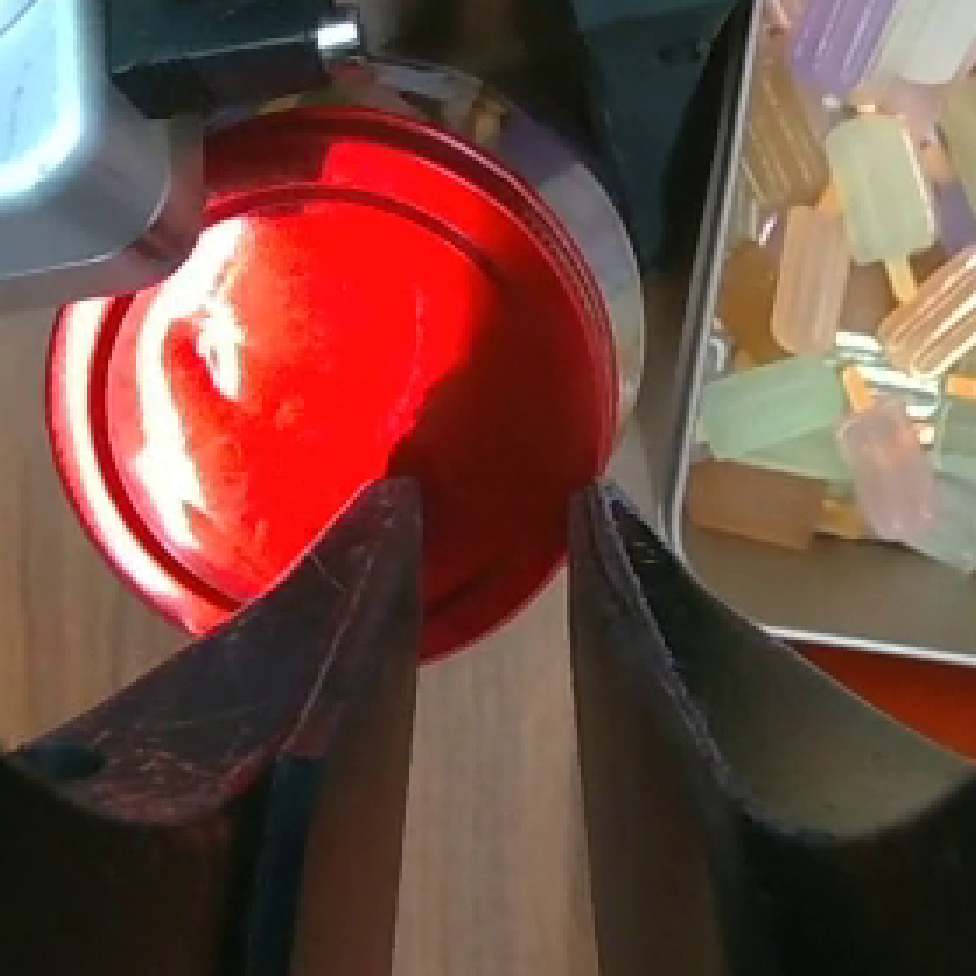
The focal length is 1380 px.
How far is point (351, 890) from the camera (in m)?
0.10
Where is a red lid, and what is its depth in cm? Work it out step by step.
Position in the image: (383, 309)
Endpoints: (161, 609), (527, 191)
Size in the image = √((527 - 161)² + (609 - 191)²) = 556 px
Physical size ≈ 6.7 cm
Distance = focal length × physical size / size in the image = 1380 × 6.7 / 556 = 16.6 cm
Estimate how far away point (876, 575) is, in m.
0.28
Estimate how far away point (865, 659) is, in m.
0.27
